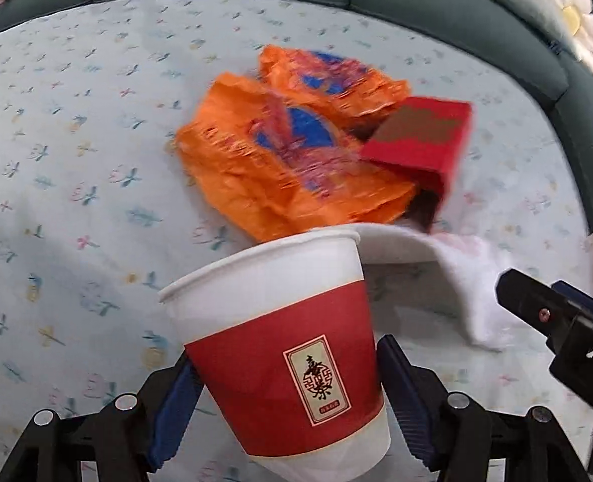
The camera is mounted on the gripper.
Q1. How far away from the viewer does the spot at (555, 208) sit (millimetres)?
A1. ~235 millimetres

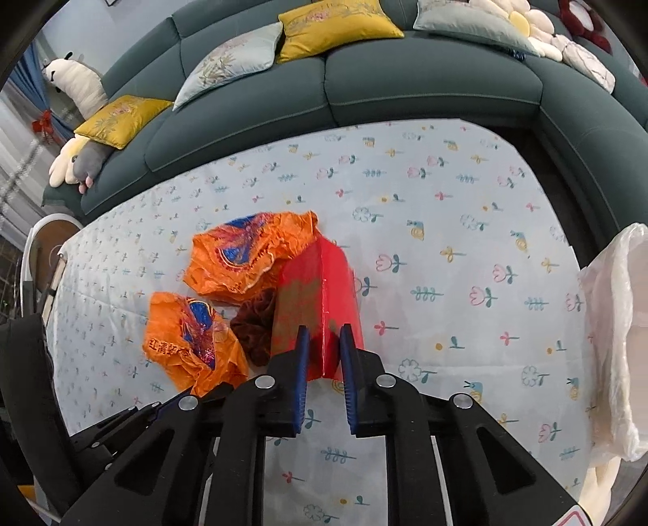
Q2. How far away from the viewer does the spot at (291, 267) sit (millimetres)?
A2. ~172 millimetres

